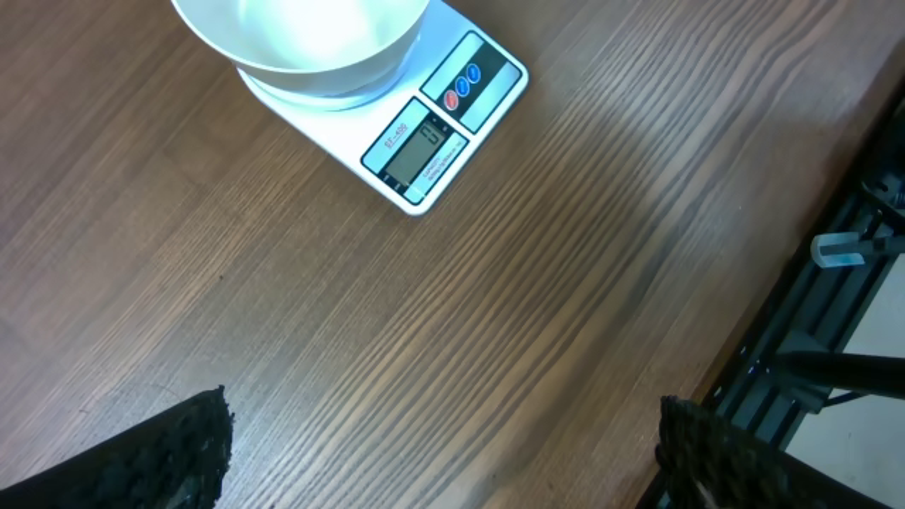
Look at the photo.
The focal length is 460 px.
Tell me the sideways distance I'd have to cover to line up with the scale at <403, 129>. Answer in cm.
Approximately 3.8 centimetres to the left.
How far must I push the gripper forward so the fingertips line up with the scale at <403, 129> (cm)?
About 28.0 centimetres.
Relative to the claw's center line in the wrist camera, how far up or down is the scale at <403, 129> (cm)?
Offset is 0.6 centimetres up.
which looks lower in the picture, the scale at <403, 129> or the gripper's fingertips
The gripper's fingertips are lower in the picture.
